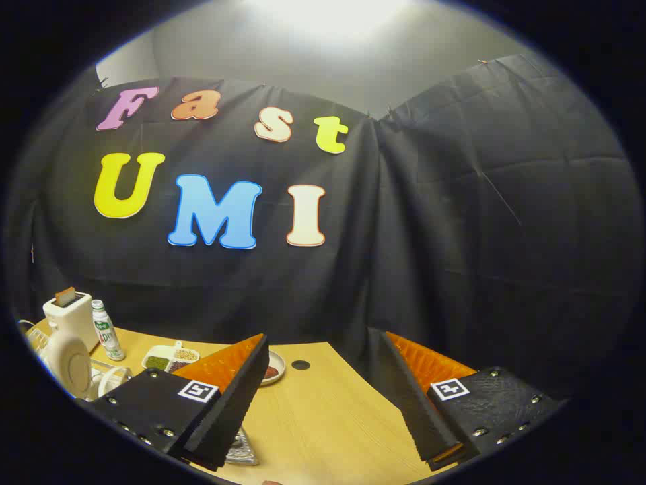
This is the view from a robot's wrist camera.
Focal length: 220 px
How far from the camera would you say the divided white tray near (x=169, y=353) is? 417 mm.
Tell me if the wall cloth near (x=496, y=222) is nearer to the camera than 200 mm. No.
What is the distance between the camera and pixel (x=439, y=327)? 682 mm.
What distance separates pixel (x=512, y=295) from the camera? 458 mm.
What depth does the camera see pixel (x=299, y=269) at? 897 mm.
